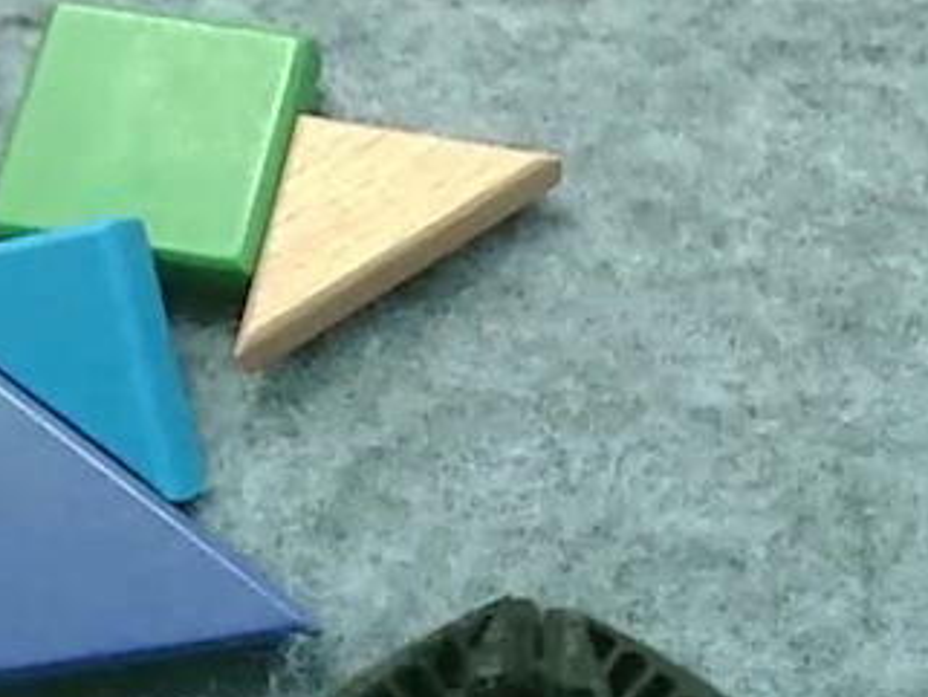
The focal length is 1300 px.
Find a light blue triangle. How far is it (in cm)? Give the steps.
Position in the image: (59, 308)
Endpoints: (31, 395), (147, 240)
Span in pixels = √((147 − 31)² + (395 − 240)²) = 194 px
Actual span ≈ 2.3 cm
Distance = focal length × actual span / span in pixels = 1300 × 2.3 / 194 = 15.4 cm
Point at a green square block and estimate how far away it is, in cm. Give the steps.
Position in the image: (157, 120)
Endpoints: (22, 109), (282, 168)
Span in pixels = √((282 − 22)² + (168 − 109)²) = 267 px
Actual span ≈ 3.5 cm
Distance = focal length × actual span / span in pixels = 1300 × 3.5 / 267 = 17.0 cm
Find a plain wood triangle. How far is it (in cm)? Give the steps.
Position in the image: (374, 201)
Endpoints: (309, 115), (407, 276)
Span in pixels = √((407 − 309)² + (276 − 115)²) = 188 px
Actual span ≈ 2.5 cm
Distance = focal length × actual span / span in pixels = 1300 × 2.5 / 188 = 17.3 cm
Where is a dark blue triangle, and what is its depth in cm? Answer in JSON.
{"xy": [41, 562], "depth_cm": 14.8}
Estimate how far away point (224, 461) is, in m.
0.163
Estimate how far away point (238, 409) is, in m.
0.165
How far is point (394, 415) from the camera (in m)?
0.167
